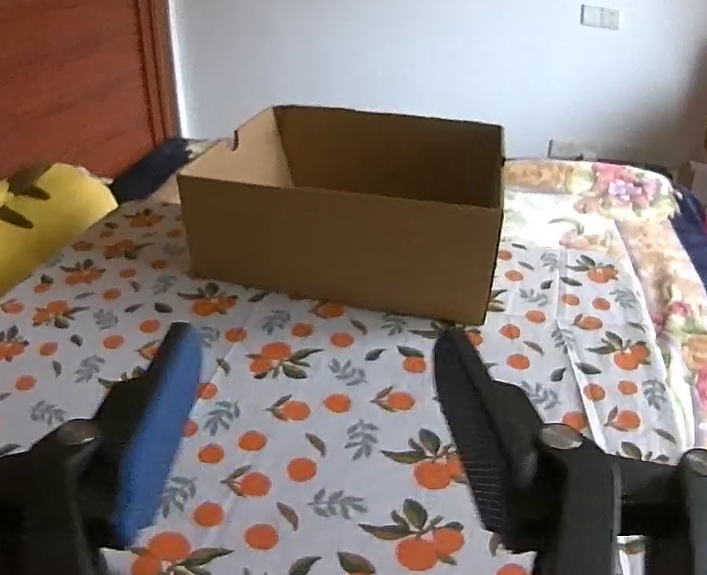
Where along the depth axis is the surface at 456,537, counting from the camera?
(1) 16 centimeters
(2) 30 centimeters
2

Where along the depth axis is the surface at 605,121, counting from the camera?
(1) 195 centimeters
(2) 93 centimeters
1

Where along the depth axis is the surface at 476,177, counting from the camera?
(1) 62 centimeters
(2) 35 centimeters
1

Where along the depth axis is the surface at 590,464, counting from the camera?
(1) 7 centimeters
(2) 42 centimeters
(3) 23 centimeters
(4) 13 centimeters
1

Where along the depth axis is the surface at 290,319, counting from the camera?
(1) 489 centimeters
(2) 104 centimeters
(3) 226 centimeters
(4) 48 centimeters
4

